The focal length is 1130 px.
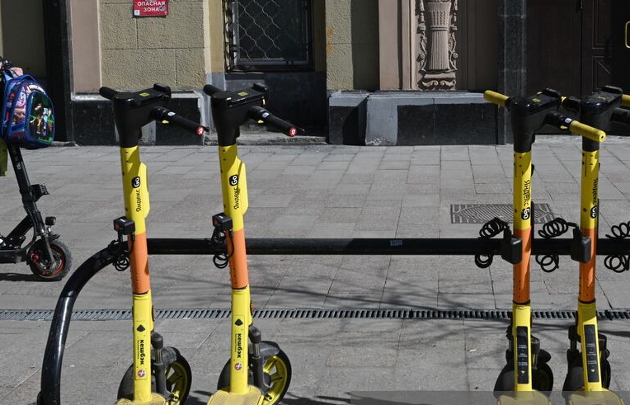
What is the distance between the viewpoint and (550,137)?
43.8ft

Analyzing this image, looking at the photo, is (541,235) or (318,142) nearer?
(541,235)

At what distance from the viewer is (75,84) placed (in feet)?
43.6

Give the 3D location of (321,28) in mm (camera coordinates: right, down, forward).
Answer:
(75, -2068, 13396)

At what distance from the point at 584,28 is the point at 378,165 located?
3716 millimetres

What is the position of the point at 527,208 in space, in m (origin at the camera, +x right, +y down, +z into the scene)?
(0.74, 0.02, 3.88)

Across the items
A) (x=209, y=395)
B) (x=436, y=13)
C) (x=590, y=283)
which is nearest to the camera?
(x=590, y=283)

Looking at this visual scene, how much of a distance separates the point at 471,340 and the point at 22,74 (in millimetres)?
3320

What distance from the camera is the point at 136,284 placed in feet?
13.6

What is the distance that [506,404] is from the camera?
12.9ft

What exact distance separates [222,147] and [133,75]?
9562 millimetres

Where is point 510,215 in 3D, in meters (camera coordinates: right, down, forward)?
(1.50, 0.10, 8.63)

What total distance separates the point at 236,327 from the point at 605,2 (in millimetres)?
10212

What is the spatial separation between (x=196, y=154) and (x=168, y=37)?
1639 mm

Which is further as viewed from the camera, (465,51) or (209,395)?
(465,51)

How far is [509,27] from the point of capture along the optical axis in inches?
492

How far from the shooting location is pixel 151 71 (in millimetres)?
13263

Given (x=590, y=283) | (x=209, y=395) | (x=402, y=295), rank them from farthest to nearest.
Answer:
(x=402, y=295), (x=209, y=395), (x=590, y=283)

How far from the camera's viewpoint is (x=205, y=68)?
13.2m

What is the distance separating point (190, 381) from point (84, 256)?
10.4 feet

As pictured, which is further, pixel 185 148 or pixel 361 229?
pixel 185 148

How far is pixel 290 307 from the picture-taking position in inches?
248

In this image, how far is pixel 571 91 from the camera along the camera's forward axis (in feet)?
44.2
